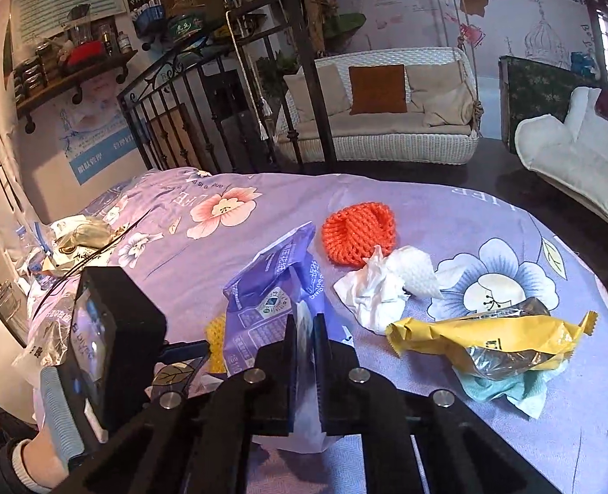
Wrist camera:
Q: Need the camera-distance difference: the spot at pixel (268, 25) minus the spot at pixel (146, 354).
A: 1841mm
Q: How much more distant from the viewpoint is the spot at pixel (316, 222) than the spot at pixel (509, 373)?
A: 249mm
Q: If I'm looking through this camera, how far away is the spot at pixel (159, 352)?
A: 106mm
